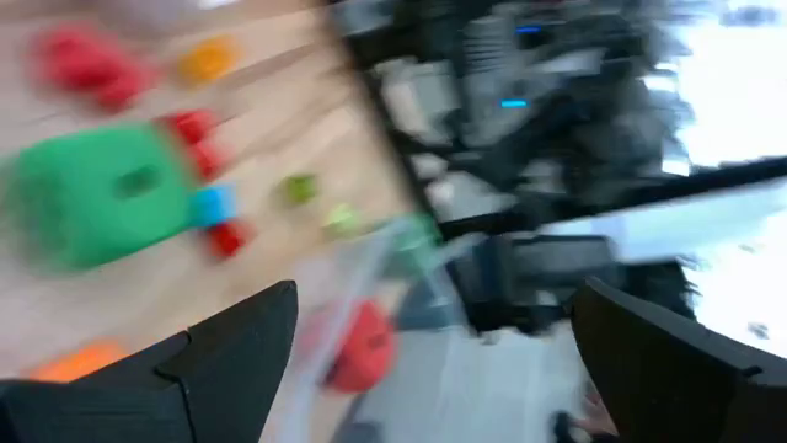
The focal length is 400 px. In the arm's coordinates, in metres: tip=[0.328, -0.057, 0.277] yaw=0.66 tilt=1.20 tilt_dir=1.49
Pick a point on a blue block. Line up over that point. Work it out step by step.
Blue block: pixel (214, 198)
Spot straight below the gripper: (10, 352)
Gap right in the picture ≈ 0.090 m
Gap up in the picture ≈ 0.136 m
Picture right, in the arm's axes = (cos(yaw), sin(yaw)) = (cos(0.66), sin(0.66)) = (0.790, 0.613)
Picture up, in the arm's axes = (-sin(yaw), cos(yaw)) = (-0.613, 0.790)
Move = gap right * picture right + gap up * picture up = 0.090 * (0.790, 0.613) + 0.136 * (-0.613, 0.790) = (-0.012, 0.163) m
Goal = tip + move = (0.328, -0.057) + (-0.012, 0.163) = (0.316, 0.106) m
Length of the move = sqrt((-0.012)^2 + 0.163^2) = 0.163 m
Lined up already (within 0.02 m)? 0.163 >= 0.02, so no
